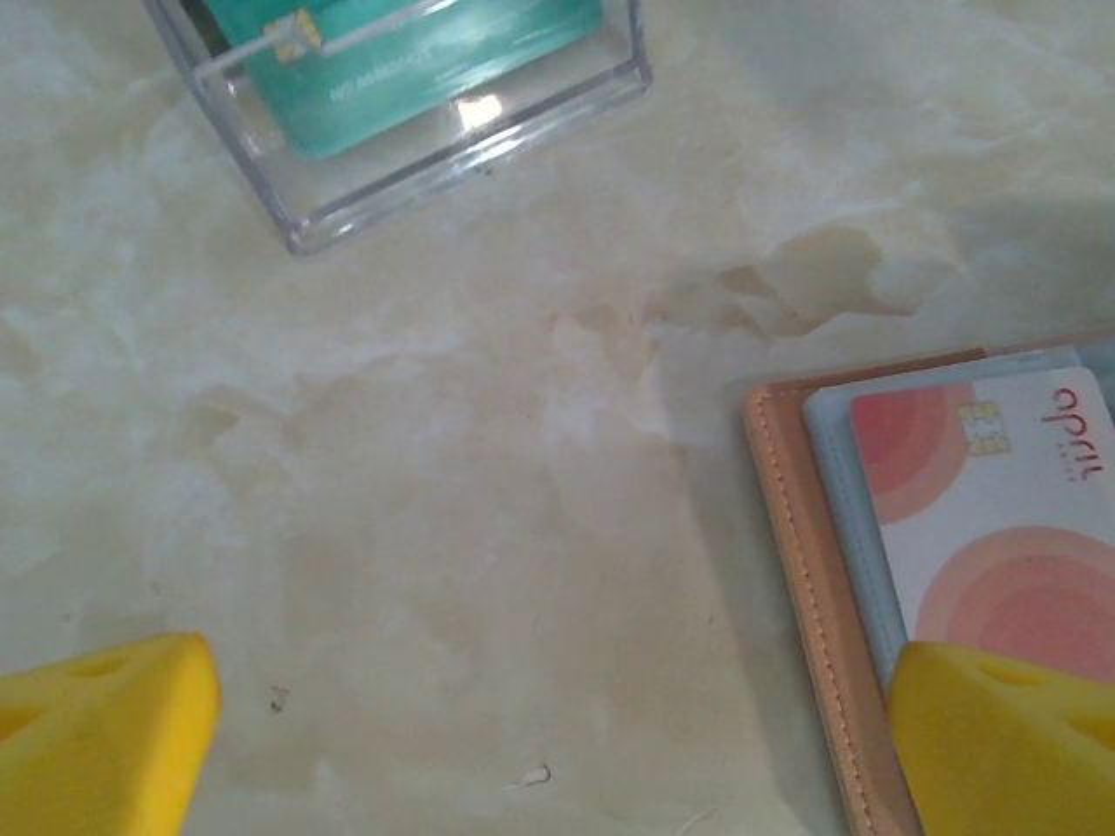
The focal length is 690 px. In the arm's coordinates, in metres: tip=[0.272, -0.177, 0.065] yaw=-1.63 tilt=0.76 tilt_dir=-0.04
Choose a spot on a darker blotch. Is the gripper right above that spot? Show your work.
Darker blotch: at (817, 277)
Where the gripper would land: (554, 663)
Offset right in the picture ≈ 0.064 m
Offset up in the picture ≈ 0.089 m
Picture right, in the arm's axes = (cos(yaw), sin(yaw)) = (cos(-1.63), sin(-1.63)) = (-0.059, -0.998)
Picture up, in the arm's axes = (-sin(yaw), cos(yaw)) = (0.998, -0.059)
Move = offset right × picture right + offset up × picture up = 0.064 × (-0.059, -0.998) + 0.089 × (0.998, -0.059) = (0.085, -0.069) m
Target = tip + move = (0.272, -0.177) + (0.085, -0.069) = (0.357, -0.246) m
Distance to move = √(0.085² + (-0.069)²) = 0.109 m
Lined up (within 0.02 m)? 0.109 ≥ 0.02, so no
